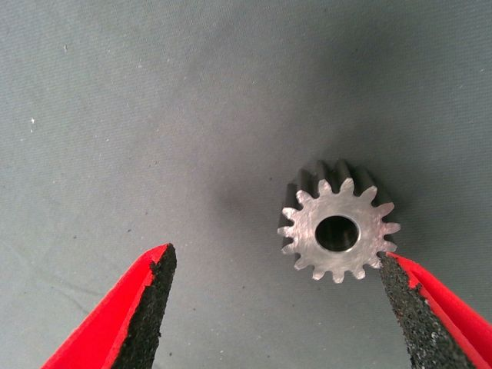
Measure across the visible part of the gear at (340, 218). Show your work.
Real size: about 3.7 cm
Opposite edges: (298, 254), (376, 188)
Apparent size = sqrt((376 - 298)^2 + (254 - 188)^2) = 102 px
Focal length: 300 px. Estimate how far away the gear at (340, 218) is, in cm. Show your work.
Depth = focal length * real size / apparent size = 300 * 3.7 / 102 = 10.9 cm
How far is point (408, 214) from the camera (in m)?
0.12
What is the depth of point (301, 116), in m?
0.12
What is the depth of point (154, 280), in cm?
7.8
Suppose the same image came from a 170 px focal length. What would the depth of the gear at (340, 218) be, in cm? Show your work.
Depth = focal length * real size / apparent size = 170 * 3.7 / 102 = 6.2 cm
